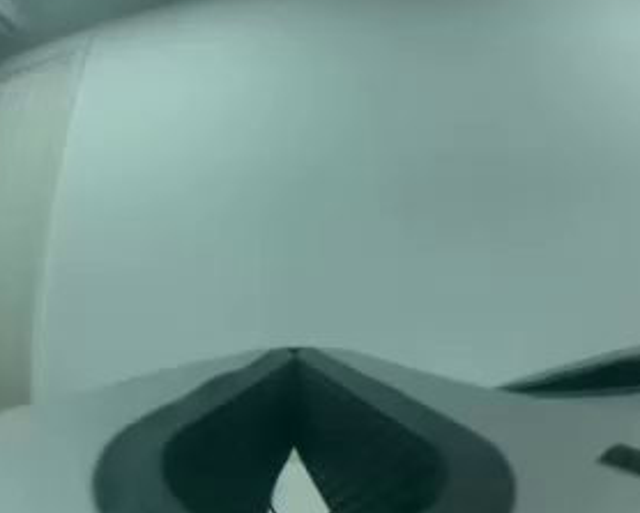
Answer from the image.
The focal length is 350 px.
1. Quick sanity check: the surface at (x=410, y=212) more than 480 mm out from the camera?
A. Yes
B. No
A.
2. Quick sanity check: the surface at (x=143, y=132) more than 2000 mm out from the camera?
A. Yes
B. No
B.
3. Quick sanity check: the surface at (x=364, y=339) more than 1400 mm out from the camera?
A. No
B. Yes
A.
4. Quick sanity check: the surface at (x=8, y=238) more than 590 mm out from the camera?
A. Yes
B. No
A.
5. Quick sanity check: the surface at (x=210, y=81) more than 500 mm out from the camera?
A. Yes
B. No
A.
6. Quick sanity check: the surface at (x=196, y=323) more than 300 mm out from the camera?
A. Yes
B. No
A.
